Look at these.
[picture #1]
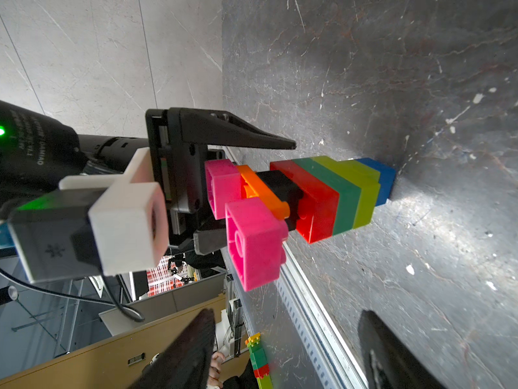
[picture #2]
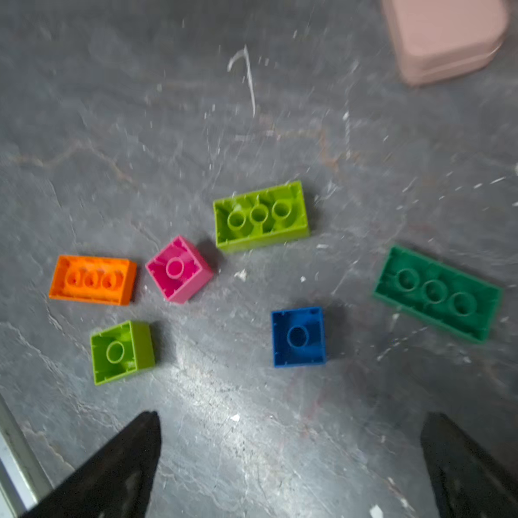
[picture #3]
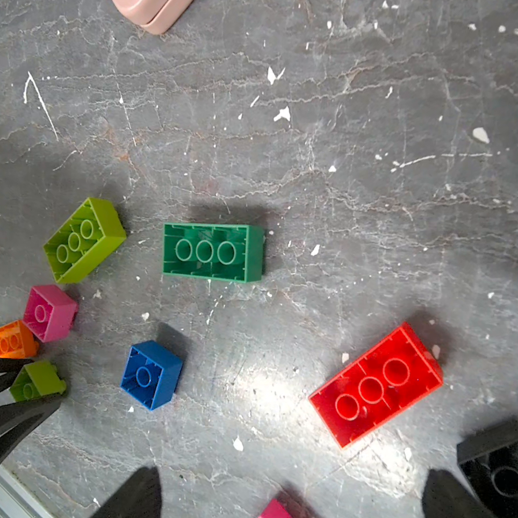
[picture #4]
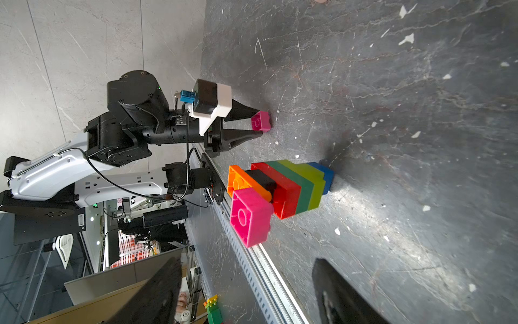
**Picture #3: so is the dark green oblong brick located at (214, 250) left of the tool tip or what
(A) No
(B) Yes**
B

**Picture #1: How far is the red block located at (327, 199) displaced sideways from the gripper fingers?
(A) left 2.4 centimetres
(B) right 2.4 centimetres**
B

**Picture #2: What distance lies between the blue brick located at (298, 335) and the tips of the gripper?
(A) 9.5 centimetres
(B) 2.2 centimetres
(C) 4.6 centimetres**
A

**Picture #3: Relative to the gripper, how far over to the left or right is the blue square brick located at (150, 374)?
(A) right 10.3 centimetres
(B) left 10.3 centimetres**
B

